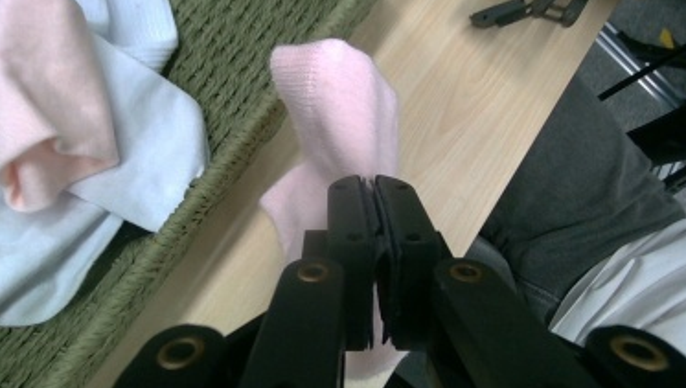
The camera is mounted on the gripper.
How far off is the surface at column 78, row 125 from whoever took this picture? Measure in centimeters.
19.4
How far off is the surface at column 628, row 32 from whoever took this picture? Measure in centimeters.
132.0
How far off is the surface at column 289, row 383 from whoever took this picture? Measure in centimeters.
5.0
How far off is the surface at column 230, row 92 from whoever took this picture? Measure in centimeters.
25.4
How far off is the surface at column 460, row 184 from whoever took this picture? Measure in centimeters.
31.1
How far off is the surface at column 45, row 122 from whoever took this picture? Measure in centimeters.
17.1
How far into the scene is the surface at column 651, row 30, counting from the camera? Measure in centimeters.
136.2
